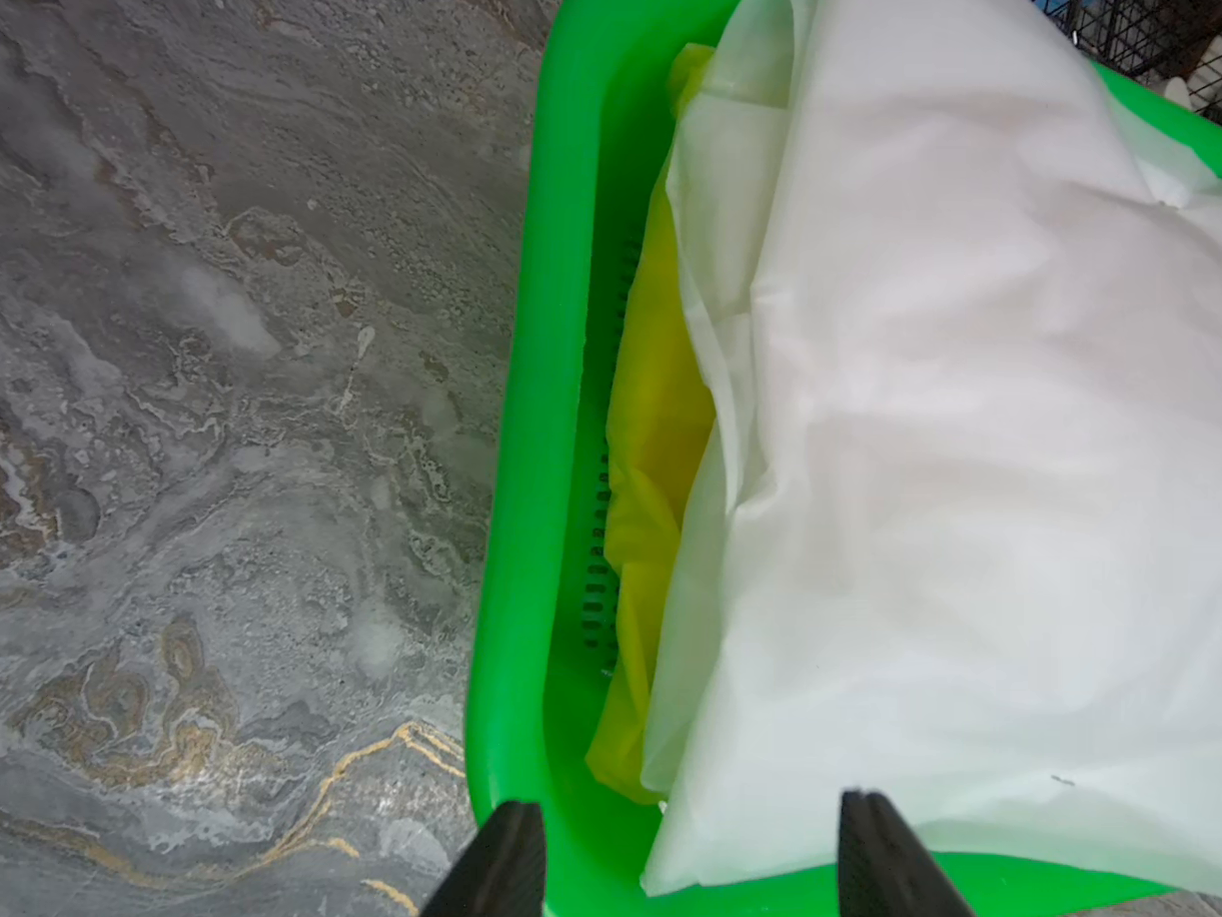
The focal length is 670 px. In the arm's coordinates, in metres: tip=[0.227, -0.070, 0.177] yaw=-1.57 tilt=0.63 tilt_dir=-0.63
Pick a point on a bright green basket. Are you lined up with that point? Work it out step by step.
Bright green basket: at (517, 551)
Spot straight below the gripper: (516, 589)
Gap right in the picture ≈ -0.014 m
Gap up in the picture ≈ 0.027 m
Picture right, in the arm's axes = (cos(yaw), sin(yaw)) = (cos(-1.57), sin(-1.57)) = (0.001, -1.000)
Picture up, in the arm's axes = (-sin(yaw), cos(yaw)) = (1.000, 0.001)
Move = gap right * picture right + gap up * picture up = -0.014 * (0.001, -1.000) + 0.027 * (1.000, 0.001) = (0.027, 0.014) m
New position = tip + move = (0.227, -0.070) + (0.027, 0.014) = (0.254, -0.056) m
Distance to move = sqrt(0.027^2 + 0.014^2) = 0.030 m
Lined up (within 0.02 m)? 0.030 >= 0.02, so no
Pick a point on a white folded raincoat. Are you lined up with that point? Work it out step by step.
White folded raincoat: at (1046, 469)
Spot straight below the gripper: (516, 589)
Gap right in the picture ≈ 0.107 m
Gap up in the picture ≈ 0.043 m
Picture right, in the arm's axes = (cos(yaw), sin(yaw)) = (cos(-1.57), sin(-1.57)) = (0.001, -1.000)
Picture up, in the arm's axes = (-sin(yaw), cos(yaw)) = (1.000, 0.001)
Move = gap right * picture right + gap up * picture up = 0.107 * (0.001, -1.000) + 0.043 * (1.000, 0.001) = (0.043, -0.107) m
New position = tip + move = (0.227, -0.070) + (0.043, -0.107) = (0.270, -0.177) m
Distance to move = sqrt(0.043^2 + (-0.107)^2) = 0.115 m
Lined up (within 0.02 m)? 0.115 >= 0.02, so no
